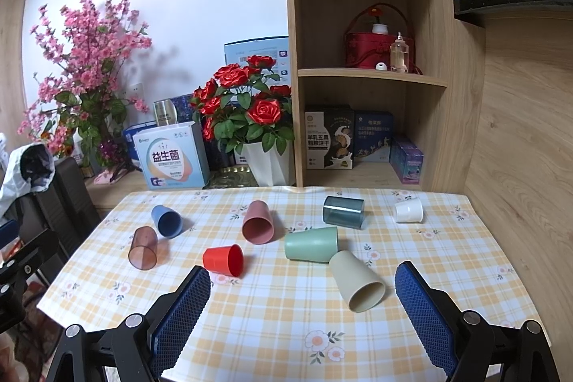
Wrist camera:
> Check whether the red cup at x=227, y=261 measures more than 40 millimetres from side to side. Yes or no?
yes
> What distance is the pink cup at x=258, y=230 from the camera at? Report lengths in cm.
58.9
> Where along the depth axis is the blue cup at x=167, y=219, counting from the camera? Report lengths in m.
0.595
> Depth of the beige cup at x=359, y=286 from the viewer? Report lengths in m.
0.367
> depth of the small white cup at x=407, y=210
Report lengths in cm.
57.6
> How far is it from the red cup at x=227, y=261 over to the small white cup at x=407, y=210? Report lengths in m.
0.435
